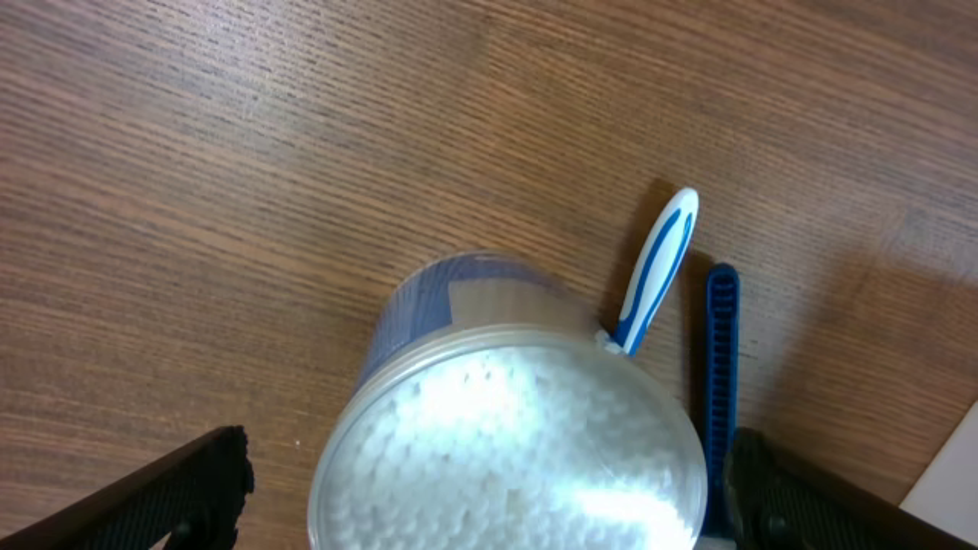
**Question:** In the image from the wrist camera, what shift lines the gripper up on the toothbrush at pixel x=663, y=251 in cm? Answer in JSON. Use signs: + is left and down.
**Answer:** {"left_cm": -5.9, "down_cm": -0.7}

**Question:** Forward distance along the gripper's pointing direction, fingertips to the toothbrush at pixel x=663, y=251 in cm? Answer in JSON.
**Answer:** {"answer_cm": 8.2}

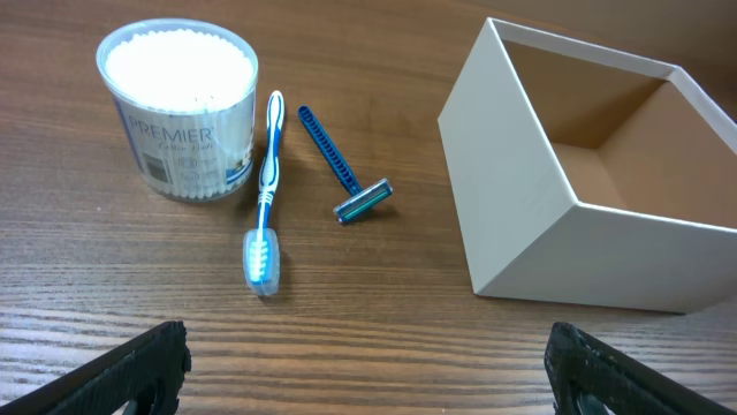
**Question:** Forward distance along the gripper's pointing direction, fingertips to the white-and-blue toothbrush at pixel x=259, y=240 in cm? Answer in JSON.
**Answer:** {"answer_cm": 11.3}

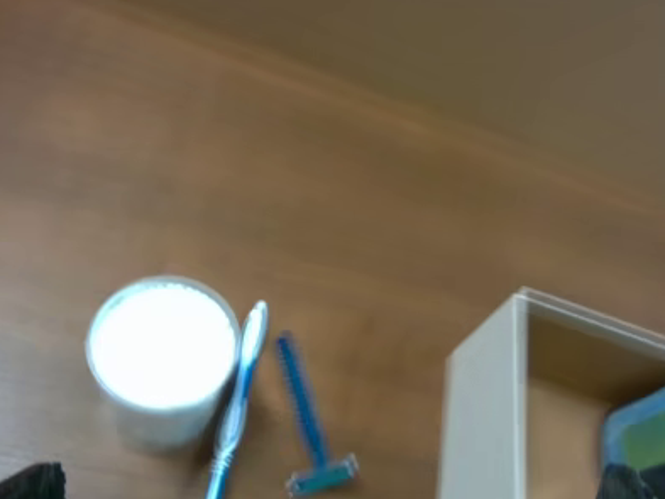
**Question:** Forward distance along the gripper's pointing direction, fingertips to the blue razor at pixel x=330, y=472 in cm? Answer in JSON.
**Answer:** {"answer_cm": 21.0}

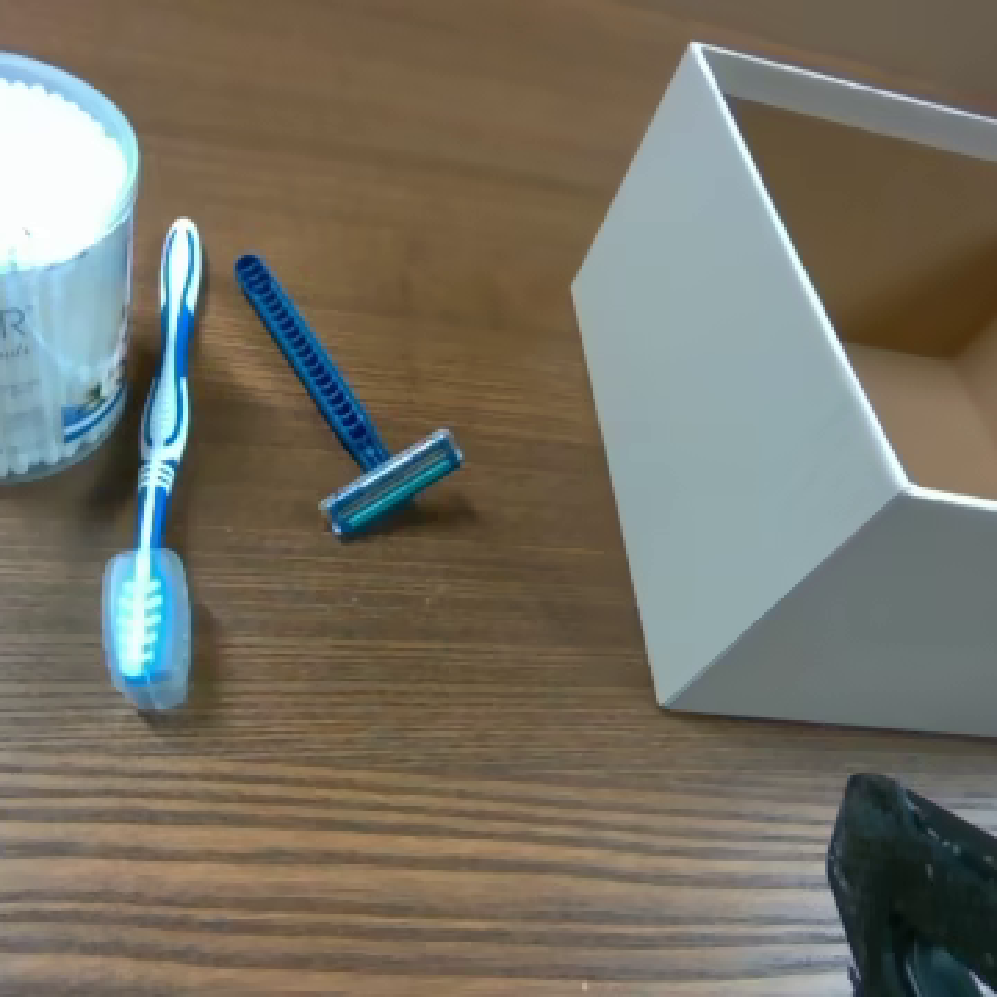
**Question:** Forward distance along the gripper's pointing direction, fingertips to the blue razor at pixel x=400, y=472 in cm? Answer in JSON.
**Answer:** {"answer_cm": 16.8}

